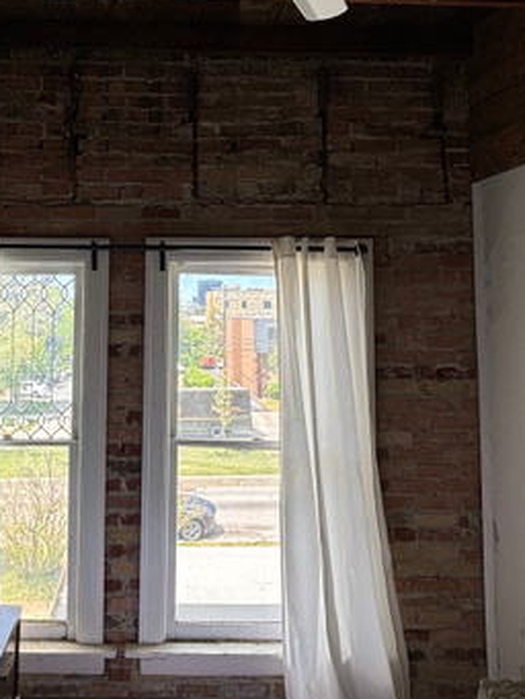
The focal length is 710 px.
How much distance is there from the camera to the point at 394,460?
3.46 metres

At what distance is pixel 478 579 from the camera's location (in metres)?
3.54

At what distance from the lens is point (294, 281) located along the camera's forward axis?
3.23 metres

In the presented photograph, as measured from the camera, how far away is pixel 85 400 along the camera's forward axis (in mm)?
3191

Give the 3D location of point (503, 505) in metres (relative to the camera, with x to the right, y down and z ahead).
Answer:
(0.99, 0.63, 3.36)

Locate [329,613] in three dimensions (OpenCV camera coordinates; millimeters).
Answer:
(247, 1086, 3271)

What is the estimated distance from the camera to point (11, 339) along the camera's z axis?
3.15 m

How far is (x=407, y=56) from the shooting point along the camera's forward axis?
130 inches

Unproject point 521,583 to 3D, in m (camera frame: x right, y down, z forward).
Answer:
(1.01, 0.91, 3.25)

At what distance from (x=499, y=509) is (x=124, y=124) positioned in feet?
7.76

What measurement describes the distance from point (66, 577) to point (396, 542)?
1.48 meters

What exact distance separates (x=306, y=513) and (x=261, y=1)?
2.16 meters

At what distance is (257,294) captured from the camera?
3.36 m

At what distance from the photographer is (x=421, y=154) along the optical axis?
11.2 feet

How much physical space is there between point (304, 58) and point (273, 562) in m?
2.34

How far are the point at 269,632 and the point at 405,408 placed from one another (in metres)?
1.18

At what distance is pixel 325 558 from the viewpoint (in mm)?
3266

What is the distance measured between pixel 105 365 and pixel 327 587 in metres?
1.33
